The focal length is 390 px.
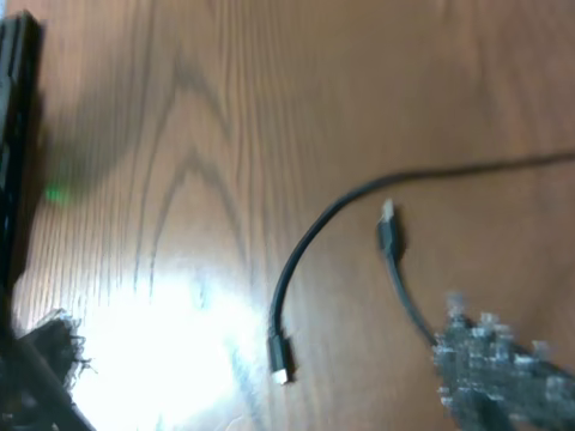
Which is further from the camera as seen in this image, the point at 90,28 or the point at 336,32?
the point at 90,28

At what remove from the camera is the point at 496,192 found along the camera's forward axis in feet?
0.84

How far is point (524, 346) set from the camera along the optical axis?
0.733 feet

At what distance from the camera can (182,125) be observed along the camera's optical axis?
0.32 metres

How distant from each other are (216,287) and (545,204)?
21.2 cm

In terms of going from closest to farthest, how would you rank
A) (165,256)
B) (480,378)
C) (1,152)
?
(480,378), (165,256), (1,152)

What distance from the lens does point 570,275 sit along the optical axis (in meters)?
0.23

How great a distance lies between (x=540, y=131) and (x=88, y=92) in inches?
14.82

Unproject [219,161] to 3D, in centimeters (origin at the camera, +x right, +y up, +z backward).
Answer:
(-5.4, 4.3, -30.4)

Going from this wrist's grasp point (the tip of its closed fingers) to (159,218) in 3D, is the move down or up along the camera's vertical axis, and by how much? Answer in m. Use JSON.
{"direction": "up", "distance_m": 0.032}

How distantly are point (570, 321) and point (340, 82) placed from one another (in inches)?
8.37

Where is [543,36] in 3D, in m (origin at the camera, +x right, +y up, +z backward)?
(0.178, 0.125, -0.288)

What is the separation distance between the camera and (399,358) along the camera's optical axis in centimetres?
23.2

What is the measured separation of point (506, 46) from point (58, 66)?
41.0 cm

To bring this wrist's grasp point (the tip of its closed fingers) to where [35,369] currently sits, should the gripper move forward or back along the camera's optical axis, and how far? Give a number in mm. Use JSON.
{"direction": "back", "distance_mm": 19}

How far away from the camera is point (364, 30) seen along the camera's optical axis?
32.1cm

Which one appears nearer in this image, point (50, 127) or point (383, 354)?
point (383, 354)

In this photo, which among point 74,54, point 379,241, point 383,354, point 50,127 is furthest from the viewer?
point 74,54

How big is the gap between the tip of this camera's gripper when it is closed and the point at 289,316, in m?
0.16

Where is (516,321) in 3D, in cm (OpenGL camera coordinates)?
(12.6, -5.9, -22.8)

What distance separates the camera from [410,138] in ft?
0.92

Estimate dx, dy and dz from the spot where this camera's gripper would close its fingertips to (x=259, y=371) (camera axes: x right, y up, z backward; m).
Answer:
(-0.008, -0.063, -0.148)

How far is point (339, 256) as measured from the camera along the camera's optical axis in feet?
0.85

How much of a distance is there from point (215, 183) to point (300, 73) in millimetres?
114

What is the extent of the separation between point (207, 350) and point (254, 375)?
3.5 cm

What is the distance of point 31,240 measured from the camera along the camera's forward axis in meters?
0.31
